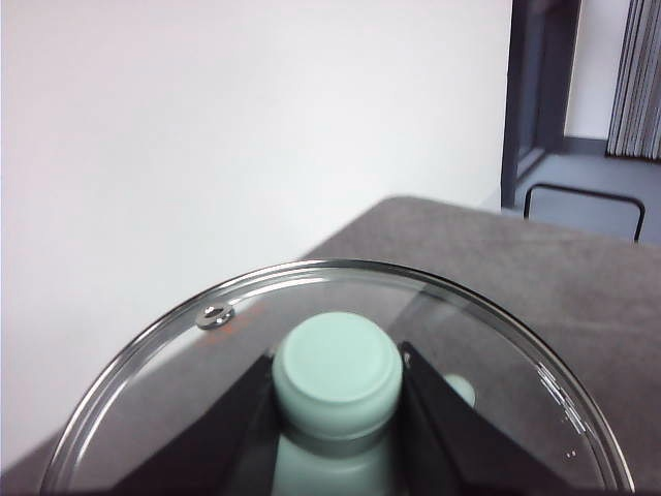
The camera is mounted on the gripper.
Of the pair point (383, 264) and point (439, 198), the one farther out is point (439, 198).
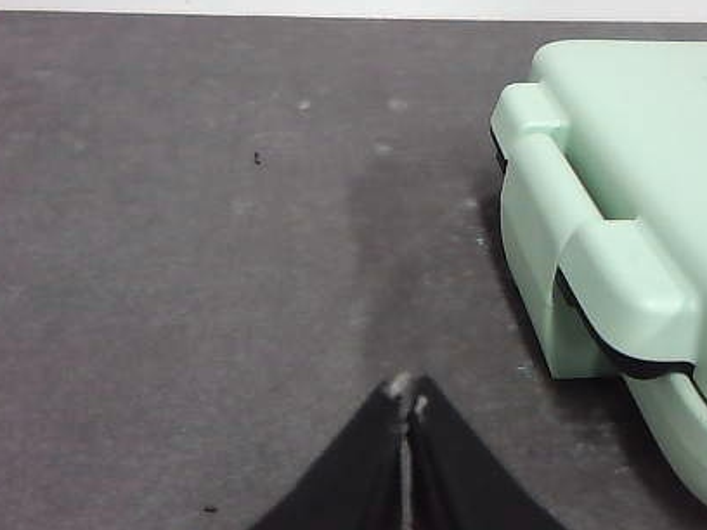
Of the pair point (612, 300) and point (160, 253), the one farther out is point (160, 253).
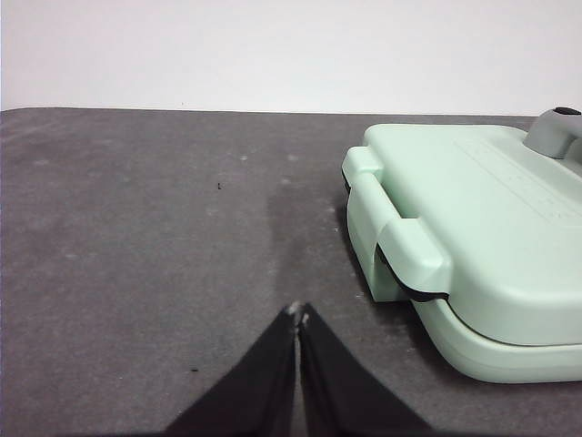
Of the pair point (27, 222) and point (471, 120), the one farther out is point (471, 120).
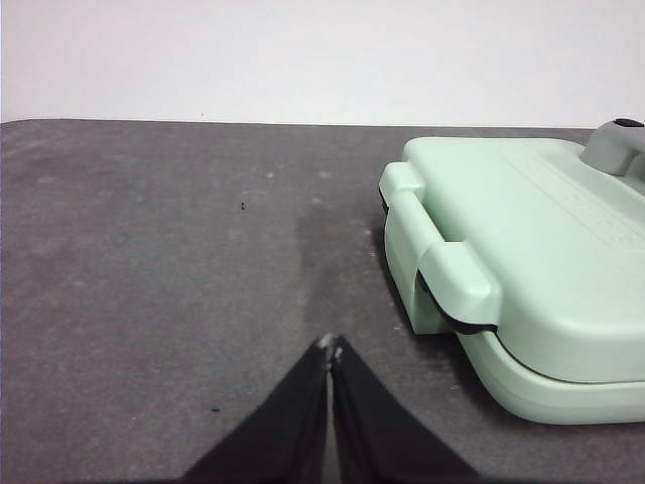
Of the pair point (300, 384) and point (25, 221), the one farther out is point (25, 221).
